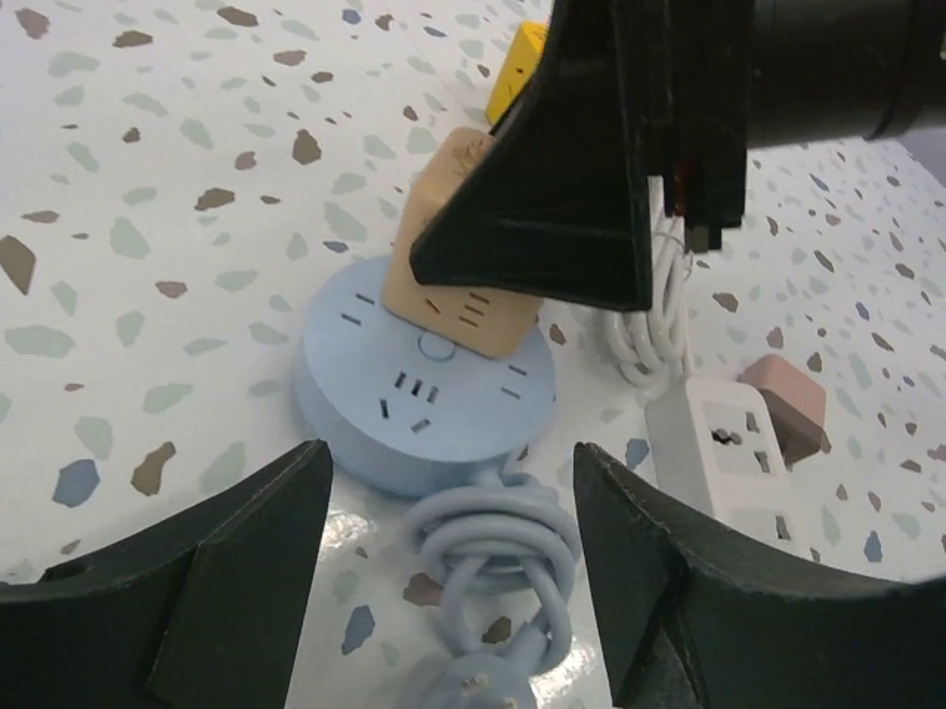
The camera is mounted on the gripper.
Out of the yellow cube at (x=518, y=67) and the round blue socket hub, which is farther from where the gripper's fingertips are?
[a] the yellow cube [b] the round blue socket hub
a
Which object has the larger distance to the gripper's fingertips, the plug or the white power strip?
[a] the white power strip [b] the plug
b
